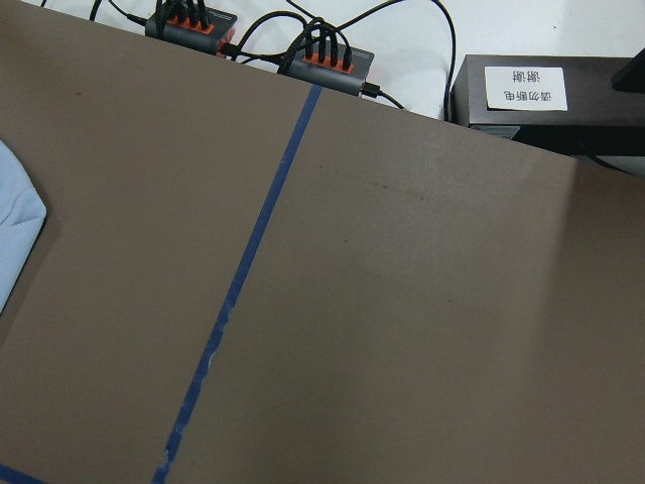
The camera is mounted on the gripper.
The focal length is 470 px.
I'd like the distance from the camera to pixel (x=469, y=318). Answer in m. 0.387 meters
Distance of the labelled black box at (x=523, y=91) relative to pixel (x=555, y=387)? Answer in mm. 288 millimeters
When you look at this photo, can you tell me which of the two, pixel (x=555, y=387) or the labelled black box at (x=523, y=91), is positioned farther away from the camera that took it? the labelled black box at (x=523, y=91)
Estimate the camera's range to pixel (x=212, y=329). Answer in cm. 39.0 centimeters
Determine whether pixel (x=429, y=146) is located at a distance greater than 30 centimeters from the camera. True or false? true
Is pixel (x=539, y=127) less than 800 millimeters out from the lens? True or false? true
